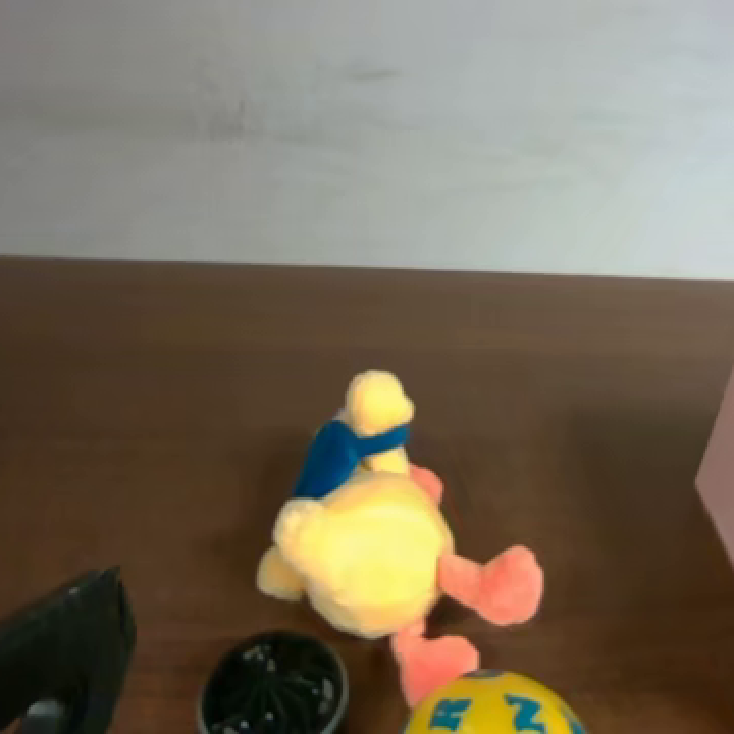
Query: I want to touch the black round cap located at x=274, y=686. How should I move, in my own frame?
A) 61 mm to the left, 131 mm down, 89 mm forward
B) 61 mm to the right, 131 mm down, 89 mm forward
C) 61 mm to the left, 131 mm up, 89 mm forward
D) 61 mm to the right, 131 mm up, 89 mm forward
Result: A
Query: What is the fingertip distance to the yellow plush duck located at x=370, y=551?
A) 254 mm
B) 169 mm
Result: B
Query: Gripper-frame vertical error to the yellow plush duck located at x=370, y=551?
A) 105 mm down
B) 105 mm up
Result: A
